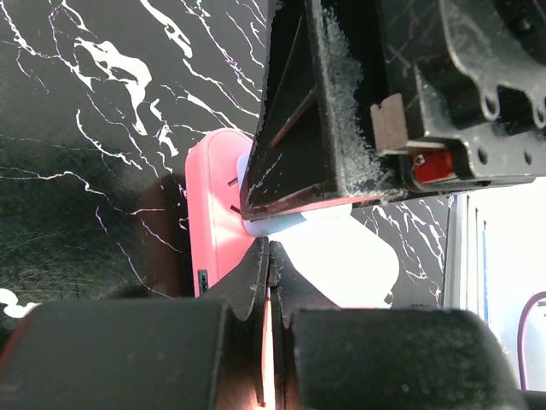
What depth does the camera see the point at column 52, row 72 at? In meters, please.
Along the camera's viewing axis, the point at column 52, row 72 is 0.159 m out.
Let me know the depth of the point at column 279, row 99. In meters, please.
The distance between the lens and the point at column 279, row 99 is 0.108 m.
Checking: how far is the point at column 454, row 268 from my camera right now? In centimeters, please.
From the lens, the point at column 454, row 268 is about 40.6 cm away.
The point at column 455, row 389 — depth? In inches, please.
In this image, the depth of the point at column 455, row 389 is roughly 1.2 in.
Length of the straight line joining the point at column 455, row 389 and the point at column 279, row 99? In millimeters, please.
The vector from the point at column 455, row 389 to the point at column 279, row 99 has a length of 95 mm.
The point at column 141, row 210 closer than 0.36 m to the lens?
Yes.
